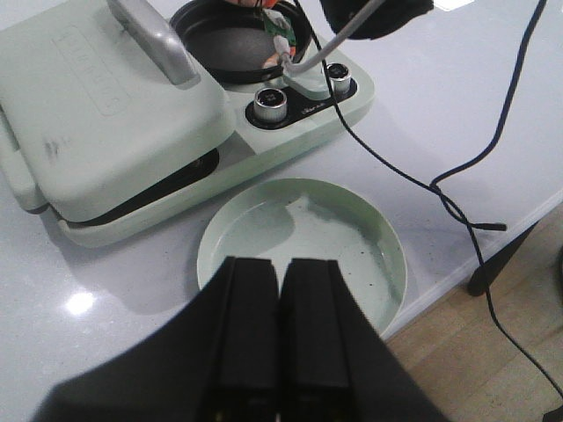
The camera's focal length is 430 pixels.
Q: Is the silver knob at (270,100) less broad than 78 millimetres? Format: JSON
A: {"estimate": true}
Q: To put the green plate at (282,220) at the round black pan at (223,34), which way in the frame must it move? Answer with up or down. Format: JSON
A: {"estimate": "up"}
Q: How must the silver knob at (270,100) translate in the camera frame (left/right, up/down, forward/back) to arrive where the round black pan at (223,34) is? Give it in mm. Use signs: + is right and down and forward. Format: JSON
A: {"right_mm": -60, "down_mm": -103, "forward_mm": 104}
